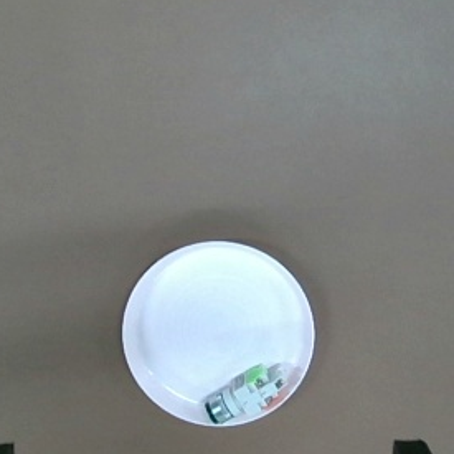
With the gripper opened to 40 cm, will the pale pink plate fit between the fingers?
yes
